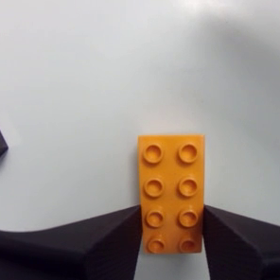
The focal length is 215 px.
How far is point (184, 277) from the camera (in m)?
0.13
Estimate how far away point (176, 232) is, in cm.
10.5
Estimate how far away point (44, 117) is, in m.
0.11
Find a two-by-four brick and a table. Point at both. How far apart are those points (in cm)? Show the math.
Two-by-four brick: at (172, 192), depth ≈ 10.2 cm
Table: at (161, 56), depth ≈ 11.3 cm
Difference across the image ≈ 7.4 cm
Depth difference = 11.3 - 10.2 = 1.1 cm
Total distance = √(difference across the image² + depth difference²) = √(7.4² + 1.1²) = 7.5 cm
